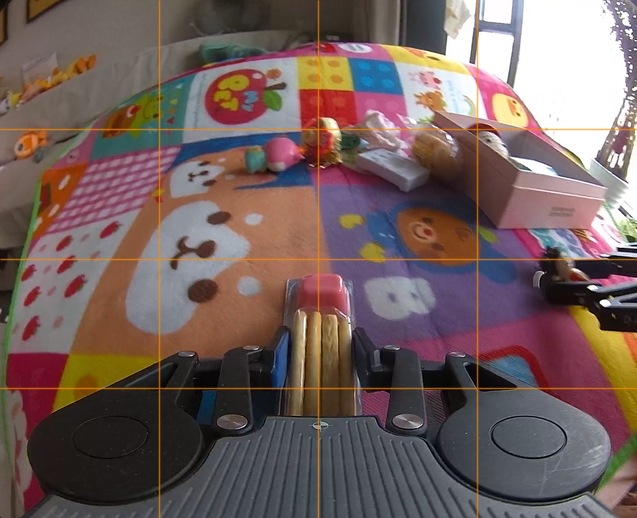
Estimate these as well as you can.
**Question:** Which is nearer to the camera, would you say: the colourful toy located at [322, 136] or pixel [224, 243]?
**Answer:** That's pixel [224, 243].

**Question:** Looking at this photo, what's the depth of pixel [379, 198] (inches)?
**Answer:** Its depth is about 11.5 inches.

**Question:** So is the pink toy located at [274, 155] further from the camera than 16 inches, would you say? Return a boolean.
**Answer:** False

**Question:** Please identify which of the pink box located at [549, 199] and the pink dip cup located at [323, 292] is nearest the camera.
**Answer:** The nearer one is the pink dip cup.

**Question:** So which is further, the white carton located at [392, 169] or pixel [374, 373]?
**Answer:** The white carton located at [392, 169], by depth.

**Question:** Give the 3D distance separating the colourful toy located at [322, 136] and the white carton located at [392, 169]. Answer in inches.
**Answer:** Somewhere around 3.5 inches.

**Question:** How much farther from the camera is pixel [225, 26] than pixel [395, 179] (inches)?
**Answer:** Just about 22.8 inches.

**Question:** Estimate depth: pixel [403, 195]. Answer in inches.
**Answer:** Around 11.9 inches.

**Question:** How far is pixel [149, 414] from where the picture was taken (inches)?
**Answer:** Close to 2.2 inches.

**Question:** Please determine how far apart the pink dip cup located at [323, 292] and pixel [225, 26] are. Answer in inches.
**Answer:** Roughly 50.0 inches.

